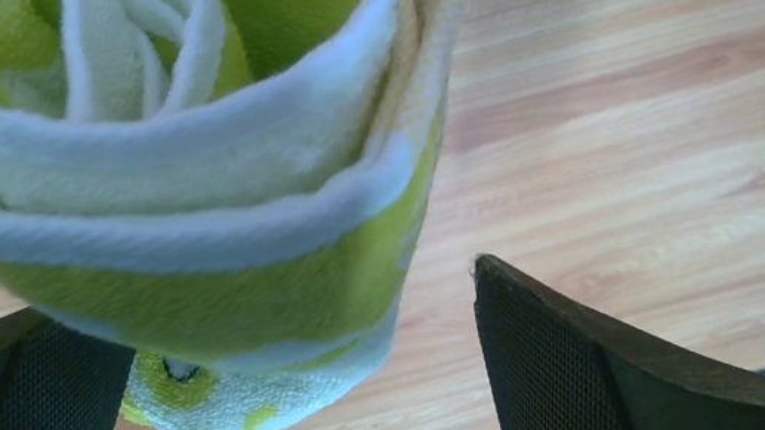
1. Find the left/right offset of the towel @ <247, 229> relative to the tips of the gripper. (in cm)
My estimate is 0.5 cm to the left.
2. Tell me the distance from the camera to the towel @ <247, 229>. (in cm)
6.1 cm from the camera.
